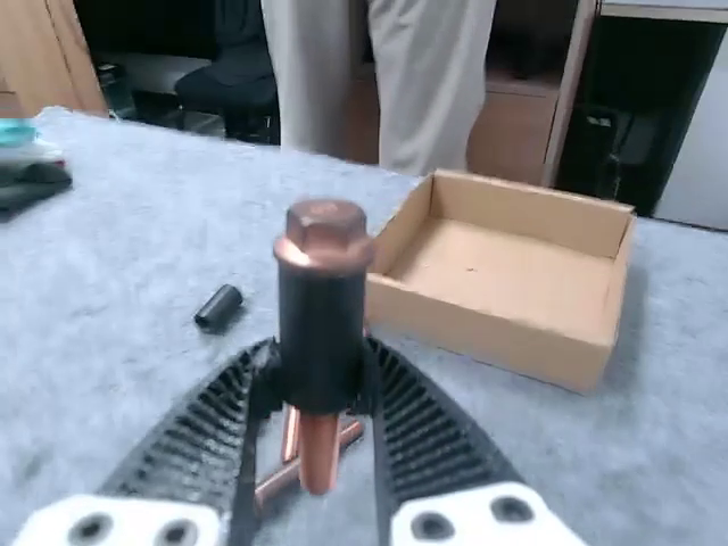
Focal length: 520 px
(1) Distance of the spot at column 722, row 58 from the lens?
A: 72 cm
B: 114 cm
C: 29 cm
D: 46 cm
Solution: B
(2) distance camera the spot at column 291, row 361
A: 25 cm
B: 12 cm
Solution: B
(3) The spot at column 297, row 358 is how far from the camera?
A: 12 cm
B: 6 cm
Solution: A
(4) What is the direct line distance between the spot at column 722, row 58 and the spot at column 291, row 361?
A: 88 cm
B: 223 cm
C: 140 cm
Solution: C
